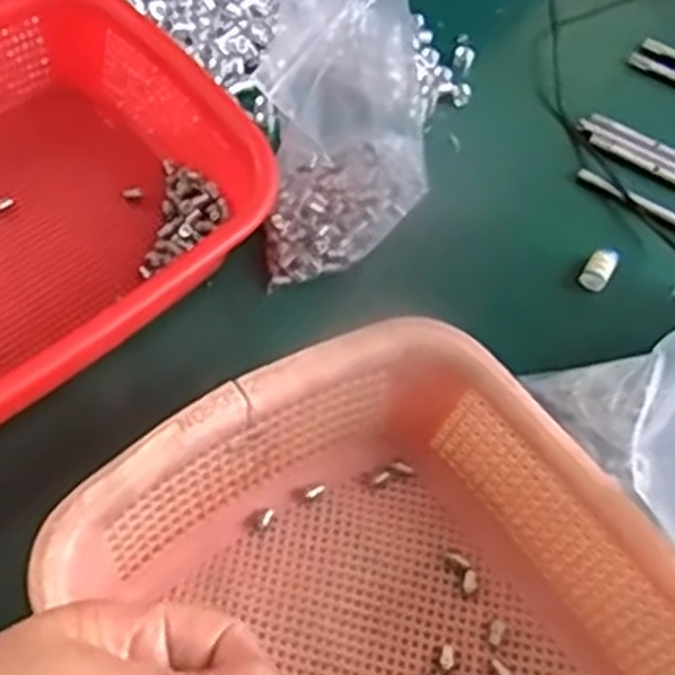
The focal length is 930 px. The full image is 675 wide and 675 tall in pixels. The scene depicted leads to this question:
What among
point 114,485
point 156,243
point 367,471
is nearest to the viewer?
point 114,485

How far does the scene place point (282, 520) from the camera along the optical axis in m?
0.439

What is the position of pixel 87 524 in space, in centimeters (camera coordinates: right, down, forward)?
(-9.8, 7.3, 36.3)

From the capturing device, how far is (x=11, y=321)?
1.565 ft

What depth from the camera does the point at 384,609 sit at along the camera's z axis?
43.1 centimetres

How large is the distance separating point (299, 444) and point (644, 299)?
0.223 meters

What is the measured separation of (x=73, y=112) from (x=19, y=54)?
1.81 inches

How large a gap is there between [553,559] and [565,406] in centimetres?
9.1

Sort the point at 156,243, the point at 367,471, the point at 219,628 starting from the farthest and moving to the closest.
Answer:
the point at 156,243 → the point at 367,471 → the point at 219,628

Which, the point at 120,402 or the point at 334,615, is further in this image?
the point at 120,402

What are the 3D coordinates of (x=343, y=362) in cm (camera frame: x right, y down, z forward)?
(0.2, 1.0, 41.1)

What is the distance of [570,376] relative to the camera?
50.3 cm

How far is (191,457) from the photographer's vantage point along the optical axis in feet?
1.274

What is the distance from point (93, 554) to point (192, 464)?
2.14 inches

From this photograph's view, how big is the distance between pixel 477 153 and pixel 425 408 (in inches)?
8.28

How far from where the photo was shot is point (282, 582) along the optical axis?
429mm

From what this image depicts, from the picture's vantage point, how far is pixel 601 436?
48.8cm

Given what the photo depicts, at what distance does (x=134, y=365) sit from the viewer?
48.8 centimetres

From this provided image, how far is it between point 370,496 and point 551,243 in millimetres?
200

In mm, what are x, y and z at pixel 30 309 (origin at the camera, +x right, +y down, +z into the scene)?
(-163, -14, 480)

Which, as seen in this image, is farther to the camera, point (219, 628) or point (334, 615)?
point (334, 615)

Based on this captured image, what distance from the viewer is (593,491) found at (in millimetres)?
396
